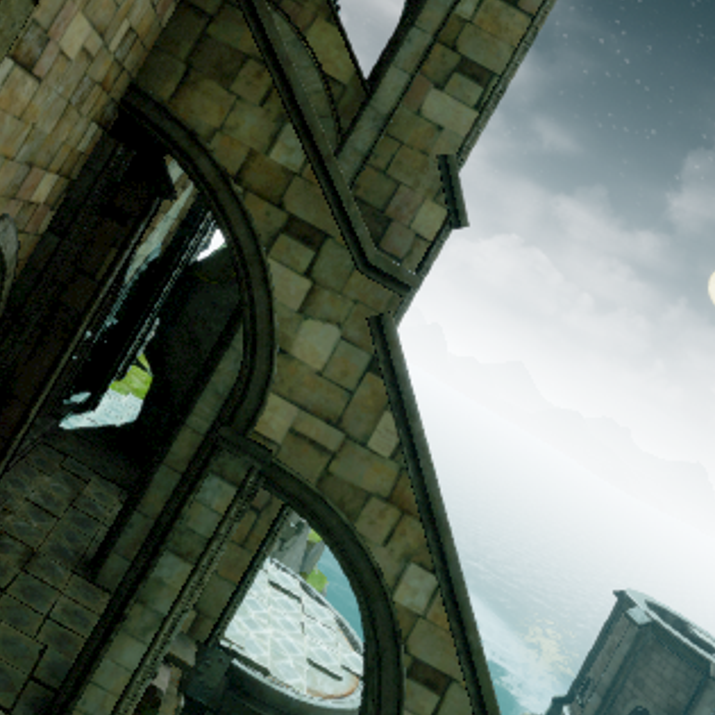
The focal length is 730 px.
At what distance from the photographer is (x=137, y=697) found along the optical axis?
1008 cm

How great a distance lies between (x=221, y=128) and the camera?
902cm

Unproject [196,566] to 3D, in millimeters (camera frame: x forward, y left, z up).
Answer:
(9706, 2104, -2581)

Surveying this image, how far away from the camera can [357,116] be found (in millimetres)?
13286

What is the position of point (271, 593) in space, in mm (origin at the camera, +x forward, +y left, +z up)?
(18468, 2168, -5445)

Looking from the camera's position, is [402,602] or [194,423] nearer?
[402,602]

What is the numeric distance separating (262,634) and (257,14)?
12.6 meters

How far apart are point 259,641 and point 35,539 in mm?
5057

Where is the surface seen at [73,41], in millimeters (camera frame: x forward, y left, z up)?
(6358, 2741, 3034)

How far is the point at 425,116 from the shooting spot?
13485mm

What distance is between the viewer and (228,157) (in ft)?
29.8

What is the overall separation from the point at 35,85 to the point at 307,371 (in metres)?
4.96

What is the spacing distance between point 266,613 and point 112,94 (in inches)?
496

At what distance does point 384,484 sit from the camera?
999 centimetres

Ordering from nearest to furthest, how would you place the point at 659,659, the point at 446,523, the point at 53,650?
the point at 446,523 → the point at 53,650 → the point at 659,659

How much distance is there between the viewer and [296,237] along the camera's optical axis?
9364 millimetres

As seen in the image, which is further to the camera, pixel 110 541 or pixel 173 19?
pixel 110 541

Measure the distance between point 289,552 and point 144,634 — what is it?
56.5 ft

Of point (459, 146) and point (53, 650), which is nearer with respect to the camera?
point (53, 650)

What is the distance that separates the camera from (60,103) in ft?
22.7

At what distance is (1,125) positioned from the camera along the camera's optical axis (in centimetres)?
596

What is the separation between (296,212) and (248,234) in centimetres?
69

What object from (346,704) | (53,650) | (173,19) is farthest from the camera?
(346,704)
